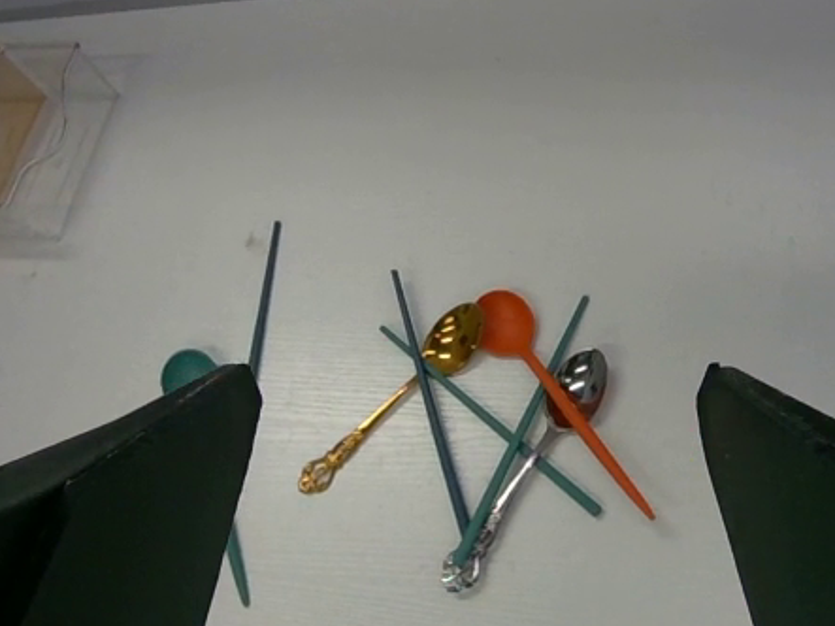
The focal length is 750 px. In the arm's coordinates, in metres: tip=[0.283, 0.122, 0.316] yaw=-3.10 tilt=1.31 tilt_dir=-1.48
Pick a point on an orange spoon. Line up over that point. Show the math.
Orange spoon: pixel (534, 366)
Where the gripper would land: (581, 551)
Offset right in the picture ≈ -0.022 m
Offset up in the picture ≈ 0.109 m
Picture right, in the arm's axes = (cos(yaw), sin(yaw)) = (cos(-3.10), sin(-3.10)) = (-0.999, -0.042)
Picture up, in the arm's axes = (-sin(yaw), cos(yaw)) = (0.042, -0.999)
Move = offset right × picture right + offset up × picture up = -0.022 × (-0.999, -0.042) + 0.109 × (0.042, -0.999) = (0.027, -0.108) m
Goal = tip + move = (0.283, 0.122) + (0.027, -0.108) = (0.310, 0.014) m
Distance to move = √(0.027² + (-0.108)²) = 0.111 m
Lined up before moving (within 0.02 m)? 0.111 ≥ 0.02, so no
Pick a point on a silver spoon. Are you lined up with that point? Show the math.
Silver spoon: pixel (585, 374)
Where the gripper would land: (581, 551)
Offset right in the picture ≈ 0.009 m
Offset up in the picture ≈ 0.098 m
Picture right, in the arm's axes = (cos(yaw), sin(yaw)) = (cos(-3.10), sin(-3.10)) = (-0.999, -0.042)
Picture up, in the arm's axes = (-sin(yaw), cos(yaw)) = (0.042, -0.999)
Move = offset right × picture right + offset up × picture up = 0.009 × (-0.999, -0.042) + 0.098 × (0.042, -0.999) = (-0.005, -0.098) m
Goal = tip + move = (0.283, 0.122) + (-0.005, -0.098) = (0.278, 0.024) m
Distance to move = √((-0.005)² + (-0.098)²) = 0.098 m
Lined up (within 0.02 m)? 0.098 ≥ 0.02, so no
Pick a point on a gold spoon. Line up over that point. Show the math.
Gold spoon: pixel (387, 400)
Where the gripper would land: (581, 551)
Offset right in the picture ≈ -0.120 m
Offset up in the picture ≈ 0.096 m
Picture right, in the arm's axes = (cos(yaw), sin(yaw)) = (cos(-3.10), sin(-3.10)) = (-0.999, -0.042)
Picture up, in the arm's axes = (-sin(yaw), cos(yaw)) = (0.042, -0.999)
Move = offset right × picture right + offset up × picture up = -0.120 × (-0.999, -0.042) + 0.096 × (0.042, -0.999) = (0.124, -0.091) m
Goal = tip + move = (0.283, 0.122) + (0.124, -0.091) = (0.407, 0.031) m
Distance to move = √(0.124² + (-0.091)²) = 0.154 m
Lined up before moving (within 0.02 m)? 0.154 ≥ 0.02, so no
